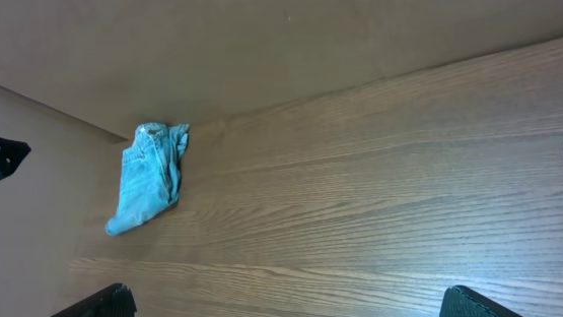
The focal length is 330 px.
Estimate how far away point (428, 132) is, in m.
0.567
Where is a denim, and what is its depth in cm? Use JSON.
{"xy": [149, 188], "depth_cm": 82.3}
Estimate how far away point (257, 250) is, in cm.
64.9
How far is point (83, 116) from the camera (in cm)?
91.9
